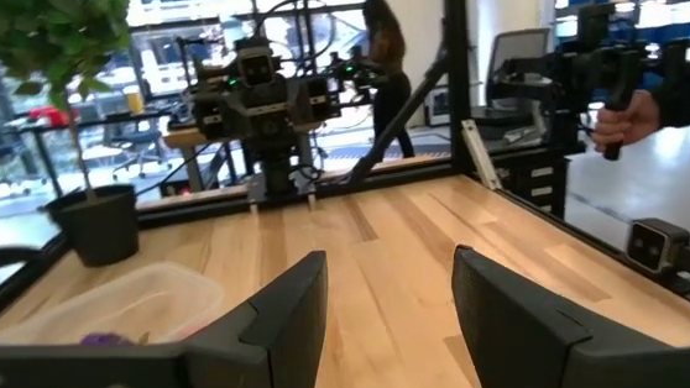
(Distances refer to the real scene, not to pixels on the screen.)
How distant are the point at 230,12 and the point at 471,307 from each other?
15.191 feet

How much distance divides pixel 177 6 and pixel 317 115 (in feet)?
14.009

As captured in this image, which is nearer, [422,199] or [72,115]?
[72,115]

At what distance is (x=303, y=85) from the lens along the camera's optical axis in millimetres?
563

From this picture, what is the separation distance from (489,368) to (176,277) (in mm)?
333

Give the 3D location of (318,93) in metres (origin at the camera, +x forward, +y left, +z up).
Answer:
(0.585, 0.039, 0.147)

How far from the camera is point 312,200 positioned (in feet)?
2.466

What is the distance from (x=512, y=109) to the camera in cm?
283.9

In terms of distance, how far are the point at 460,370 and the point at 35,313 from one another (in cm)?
50.4

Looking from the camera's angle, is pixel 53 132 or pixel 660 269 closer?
pixel 660 269

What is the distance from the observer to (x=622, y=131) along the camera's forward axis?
22.23 inches

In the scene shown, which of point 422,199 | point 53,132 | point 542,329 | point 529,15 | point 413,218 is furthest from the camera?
point 529,15

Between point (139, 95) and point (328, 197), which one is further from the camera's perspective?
point (139, 95)

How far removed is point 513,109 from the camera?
2.840 metres

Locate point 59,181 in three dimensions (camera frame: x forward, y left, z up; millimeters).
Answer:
(3734, 2658, 121)

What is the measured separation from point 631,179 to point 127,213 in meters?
3.278

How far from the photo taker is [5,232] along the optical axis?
325.4 centimetres

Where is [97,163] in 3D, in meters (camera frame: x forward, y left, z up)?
(3.604, 2.229, 0.272)

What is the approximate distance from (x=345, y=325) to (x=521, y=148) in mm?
637

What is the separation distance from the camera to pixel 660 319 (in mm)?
349

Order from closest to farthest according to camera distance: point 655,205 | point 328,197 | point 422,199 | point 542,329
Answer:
point 542,329 → point 422,199 → point 328,197 → point 655,205

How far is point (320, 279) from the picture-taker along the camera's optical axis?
0.091 metres

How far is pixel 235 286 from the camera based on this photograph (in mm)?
500
